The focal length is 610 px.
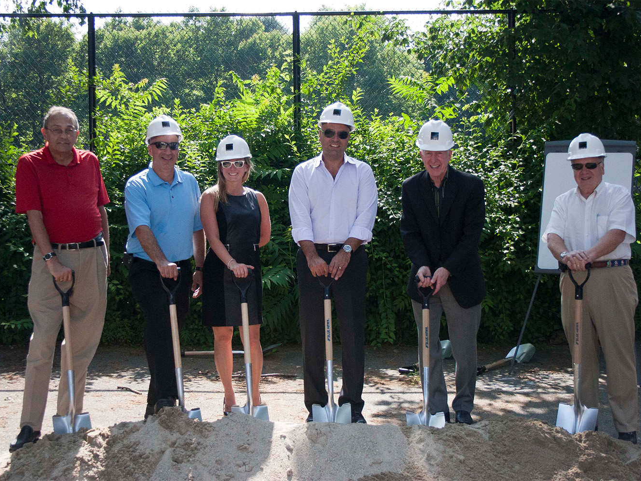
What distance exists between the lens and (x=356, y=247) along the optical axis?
4213 millimetres

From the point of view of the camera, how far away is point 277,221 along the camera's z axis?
690cm

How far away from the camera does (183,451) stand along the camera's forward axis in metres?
3.42

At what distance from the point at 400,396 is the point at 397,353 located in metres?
1.50

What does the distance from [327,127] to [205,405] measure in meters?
2.54

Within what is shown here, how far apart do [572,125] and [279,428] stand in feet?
17.2

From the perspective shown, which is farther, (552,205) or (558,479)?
(552,205)

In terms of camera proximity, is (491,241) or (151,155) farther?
(491,241)

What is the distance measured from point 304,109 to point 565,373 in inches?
162

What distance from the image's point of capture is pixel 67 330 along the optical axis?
153 inches

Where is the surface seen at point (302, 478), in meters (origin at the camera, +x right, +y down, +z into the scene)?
(-0.10, 1.30, 3.33)

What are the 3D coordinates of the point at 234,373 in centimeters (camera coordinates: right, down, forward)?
(-87, 133, 612)

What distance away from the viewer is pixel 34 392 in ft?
12.6

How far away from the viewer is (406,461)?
134 inches

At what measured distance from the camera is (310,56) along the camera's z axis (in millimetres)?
7862

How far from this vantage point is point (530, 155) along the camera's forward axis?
7.19m

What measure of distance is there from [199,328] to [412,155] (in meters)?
3.14

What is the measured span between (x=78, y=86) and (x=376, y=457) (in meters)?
5.96

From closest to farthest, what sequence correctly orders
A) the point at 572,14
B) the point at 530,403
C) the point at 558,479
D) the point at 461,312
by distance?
the point at 558,479 → the point at 461,312 → the point at 530,403 → the point at 572,14

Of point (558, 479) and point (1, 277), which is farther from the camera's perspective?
point (1, 277)

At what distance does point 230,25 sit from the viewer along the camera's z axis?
8.03 meters

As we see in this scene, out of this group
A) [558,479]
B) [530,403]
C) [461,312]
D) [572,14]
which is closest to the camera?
[558,479]

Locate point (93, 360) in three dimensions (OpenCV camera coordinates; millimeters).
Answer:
(-2513, 1320, 6691)
